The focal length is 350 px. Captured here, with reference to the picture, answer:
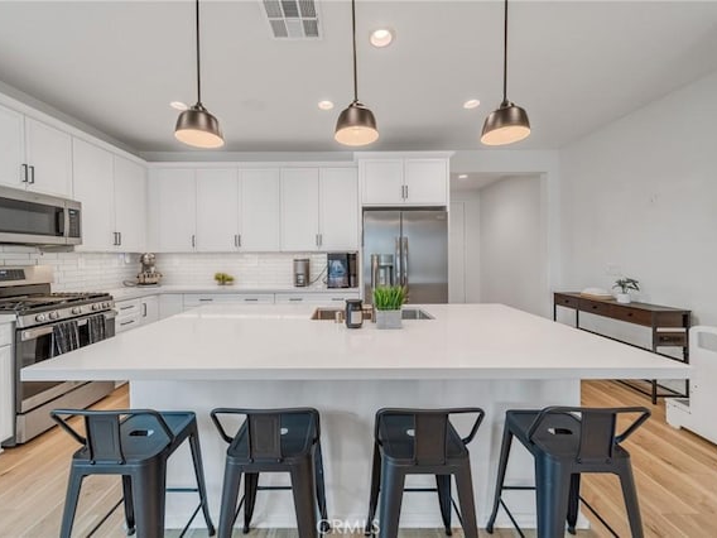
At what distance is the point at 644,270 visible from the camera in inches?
136

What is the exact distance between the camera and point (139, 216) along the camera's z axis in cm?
402

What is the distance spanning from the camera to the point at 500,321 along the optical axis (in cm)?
203

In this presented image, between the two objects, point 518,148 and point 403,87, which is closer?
point 403,87

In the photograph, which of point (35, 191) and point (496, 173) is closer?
point (35, 191)

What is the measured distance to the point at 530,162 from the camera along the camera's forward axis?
4765 millimetres

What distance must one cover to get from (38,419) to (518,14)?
4082mm

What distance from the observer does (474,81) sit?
284cm

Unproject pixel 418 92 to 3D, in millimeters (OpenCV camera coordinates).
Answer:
(508, -1508, 3004)

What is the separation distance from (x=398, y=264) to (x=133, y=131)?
129 inches

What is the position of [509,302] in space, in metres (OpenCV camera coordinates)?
(2.55, 0.57, 6.01)

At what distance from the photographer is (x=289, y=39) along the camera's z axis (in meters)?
2.24

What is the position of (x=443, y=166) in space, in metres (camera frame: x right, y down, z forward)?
(0.98, -1.19, 4.08)

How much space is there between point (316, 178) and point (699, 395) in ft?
12.9

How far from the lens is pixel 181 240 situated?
4243 millimetres

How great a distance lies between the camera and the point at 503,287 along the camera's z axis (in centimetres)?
621

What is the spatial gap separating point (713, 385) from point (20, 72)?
17.7 feet

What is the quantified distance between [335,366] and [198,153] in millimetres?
4293

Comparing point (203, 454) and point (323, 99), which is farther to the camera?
point (323, 99)

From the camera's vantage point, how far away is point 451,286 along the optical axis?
7.21 meters

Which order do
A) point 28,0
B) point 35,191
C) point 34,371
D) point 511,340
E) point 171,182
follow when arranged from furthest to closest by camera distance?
point 171,182 → point 35,191 → point 28,0 → point 511,340 → point 34,371

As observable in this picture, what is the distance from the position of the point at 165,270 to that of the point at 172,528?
3.52 meters

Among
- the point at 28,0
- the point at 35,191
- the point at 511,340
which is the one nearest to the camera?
the point at 511,340
